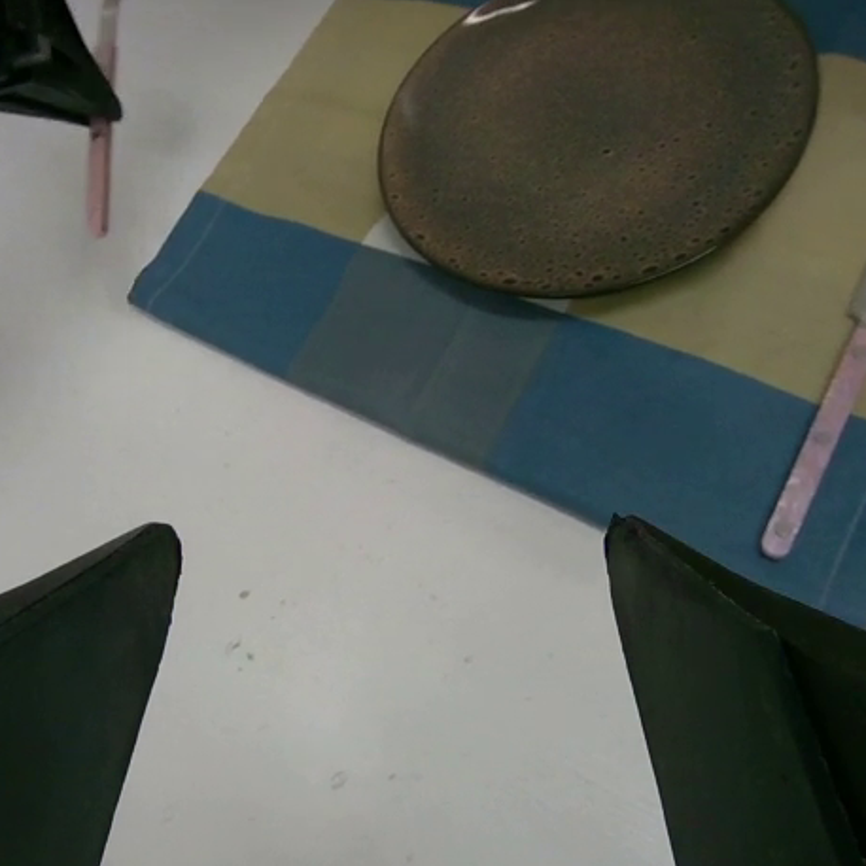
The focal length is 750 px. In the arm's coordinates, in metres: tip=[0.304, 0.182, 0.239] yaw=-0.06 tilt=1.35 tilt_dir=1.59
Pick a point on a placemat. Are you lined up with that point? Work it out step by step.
Placemat: at (655, 401)
Where the gripper would land if lowered vertically: (561, 687)
Offset right in the image: about 0.059 m
Offset up in the image: about 0.129 m
Image right, in the arm's axes = (cos(yaw), sin(yaw)) = (cos(-0.06), sin(-0.06)) = (0.998, -0.060)
Image up, in the arm's axes = (-sin(yaw), cos(yaw)) = (0.060, 0.998)
Move = offset right * image right + offset up * image up = 0.059 * (0.998, -0.060) + 0.129 * (0.060, 0.998) = (0.067, 0.125) m
New position = tip + move = (0.304, 0.182) + (0.067, 0.125) = (0.371, 0.307) m
Distance to move = sqrt(0.067^2 + 0.125^2) = 0.142 m
Lined up (within 0.02 m)? 0.142 >= 0.02, so no
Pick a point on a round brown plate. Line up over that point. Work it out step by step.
Round brown plate: at (579, 142)
Where the gripper would land if lowered vertically: (561, 687)
Offset right in the image: about 0.042 m
Offset up in the image: about 0.294 m
Image right, in the arm's axes = (cos(yaw), sin(yaw)) = (cos(-0.06), sin(-0.06)) = (0.998, -0.060)
Image up, in the arm's axes = (-sin(yaw), cos(yaw)) = (0.060, 0.998)
Move = offset right * image right + offset up * image up = 0.042 * (0.998, -0.060) + 0.294 * (0.060, 0.998) = (0.060, 0.291) m
New position = tip + move = (0.304, 0.182) + (0.060, 0.291) = (0.364, 0.473) m
Distance to move = sqrt(0.060^2 + 0.291^2) = 0.297 m
Lined up before the move (within 0.02 m)? 0.297 >= 0.02, so no
